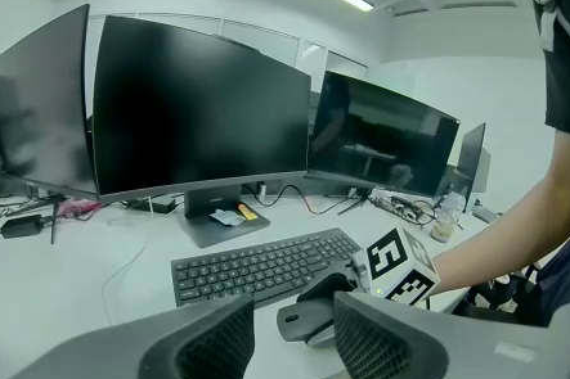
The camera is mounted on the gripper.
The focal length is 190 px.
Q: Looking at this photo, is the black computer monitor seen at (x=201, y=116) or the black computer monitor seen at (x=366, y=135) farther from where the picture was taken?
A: The black computer monitor seen at (x=366, y=135)
